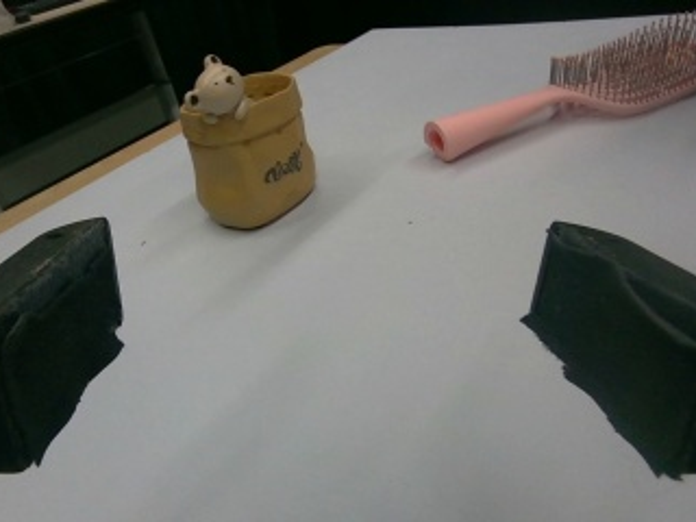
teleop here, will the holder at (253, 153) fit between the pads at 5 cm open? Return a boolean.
false

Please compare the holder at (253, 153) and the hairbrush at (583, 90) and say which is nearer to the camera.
the holder

